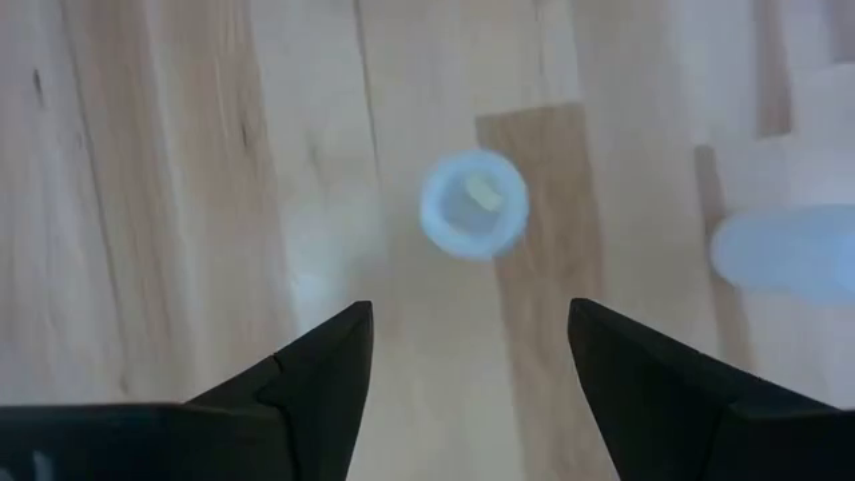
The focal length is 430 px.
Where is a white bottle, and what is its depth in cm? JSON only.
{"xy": [782, 247], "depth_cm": 14.7}
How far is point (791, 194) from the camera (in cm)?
18.4
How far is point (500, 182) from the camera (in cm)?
12.3
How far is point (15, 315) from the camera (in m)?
0.185
